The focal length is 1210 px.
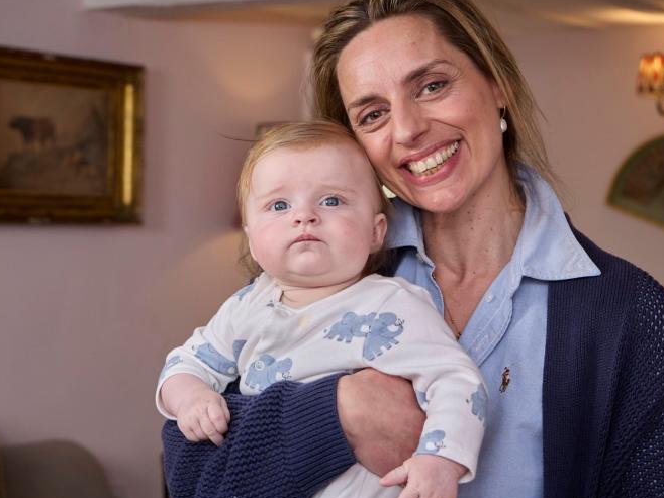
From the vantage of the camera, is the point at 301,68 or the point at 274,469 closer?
the point at 274,469

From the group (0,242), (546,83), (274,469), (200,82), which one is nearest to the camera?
(274,469)

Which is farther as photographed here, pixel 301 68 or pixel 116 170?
pixel 301 68

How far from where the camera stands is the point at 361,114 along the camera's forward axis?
170 centimetres

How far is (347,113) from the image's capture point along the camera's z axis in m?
1.76

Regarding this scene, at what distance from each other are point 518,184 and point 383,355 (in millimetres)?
408

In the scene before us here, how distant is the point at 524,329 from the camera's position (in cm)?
162

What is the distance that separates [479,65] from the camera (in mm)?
1706

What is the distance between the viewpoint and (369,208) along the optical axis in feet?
5.42

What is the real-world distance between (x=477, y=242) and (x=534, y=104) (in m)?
0.24

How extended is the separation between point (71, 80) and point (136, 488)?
1.78 metres

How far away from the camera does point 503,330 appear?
1.62 metres

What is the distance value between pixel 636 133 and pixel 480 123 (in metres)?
4.85

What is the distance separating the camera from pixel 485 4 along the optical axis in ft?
17.4

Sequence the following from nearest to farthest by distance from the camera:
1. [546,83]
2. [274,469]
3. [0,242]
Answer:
[274,469] < [0,242] < [546,83]

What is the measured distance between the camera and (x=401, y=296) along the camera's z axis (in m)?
1.56

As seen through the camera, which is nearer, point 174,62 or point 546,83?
point 174,62

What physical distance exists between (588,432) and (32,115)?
11.6 feet

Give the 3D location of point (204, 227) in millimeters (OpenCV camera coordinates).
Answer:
(-582, -97, 5528)

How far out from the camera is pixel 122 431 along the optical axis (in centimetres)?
515

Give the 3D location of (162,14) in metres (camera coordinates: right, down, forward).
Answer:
(-0.72, -0.99, 5.15)

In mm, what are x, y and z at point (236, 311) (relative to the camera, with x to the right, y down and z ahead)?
(-133, 88, 1695)

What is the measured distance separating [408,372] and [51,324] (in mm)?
3512
